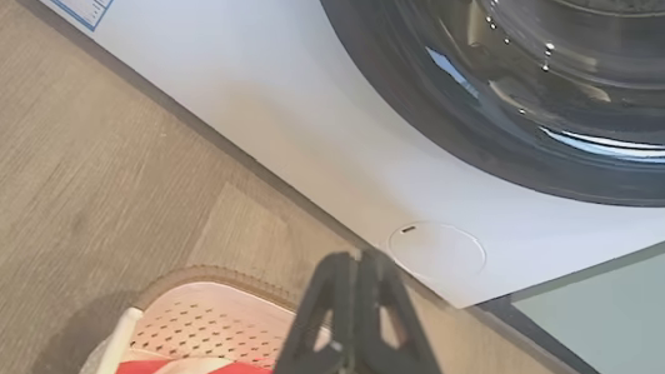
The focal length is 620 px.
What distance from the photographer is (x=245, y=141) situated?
2.121 feet

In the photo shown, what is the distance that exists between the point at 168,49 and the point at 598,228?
45.0cm

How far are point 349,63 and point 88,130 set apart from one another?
0.843ft

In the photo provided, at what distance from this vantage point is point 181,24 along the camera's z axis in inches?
21.58

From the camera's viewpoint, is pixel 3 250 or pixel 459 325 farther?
pixel 459 325

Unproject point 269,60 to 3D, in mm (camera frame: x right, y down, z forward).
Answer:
(-56, -112, 550)

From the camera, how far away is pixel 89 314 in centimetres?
51.9

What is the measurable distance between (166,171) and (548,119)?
1.204ft

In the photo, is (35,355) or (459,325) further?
(459,325)

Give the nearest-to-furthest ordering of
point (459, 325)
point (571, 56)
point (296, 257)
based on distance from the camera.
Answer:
point (571, 56) → point (296, 257) → point (459, 325)

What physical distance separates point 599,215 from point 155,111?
457 millimetres

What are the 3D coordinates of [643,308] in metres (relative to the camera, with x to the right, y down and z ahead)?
(0.370, 0.145, 0.707)

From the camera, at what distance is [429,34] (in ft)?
1.490

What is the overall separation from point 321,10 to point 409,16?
8.1cm

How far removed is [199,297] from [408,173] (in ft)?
0.813

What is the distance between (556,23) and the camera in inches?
18.02

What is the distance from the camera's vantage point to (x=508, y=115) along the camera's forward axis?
0.484 m

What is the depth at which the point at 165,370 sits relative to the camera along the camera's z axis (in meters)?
0.499

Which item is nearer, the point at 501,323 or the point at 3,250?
the point at 3,250

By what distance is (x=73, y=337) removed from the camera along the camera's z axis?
0.504 metres

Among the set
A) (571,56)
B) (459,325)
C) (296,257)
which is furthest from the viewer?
(459,325)

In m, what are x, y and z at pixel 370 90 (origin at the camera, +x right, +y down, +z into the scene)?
(0.034, -0.085, 0.541)

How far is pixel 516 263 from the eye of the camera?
0.680 m
